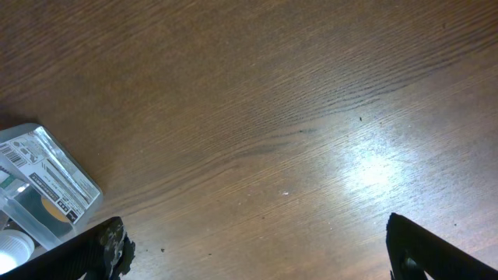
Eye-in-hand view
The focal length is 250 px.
Looking at this photo, what's the depth of the label located at [32, 151] in centimetres? Leave out the unit. 22.9
Lateral shift needed to align the end effector with the label located at [32, 151] in centimetres? left 19.7
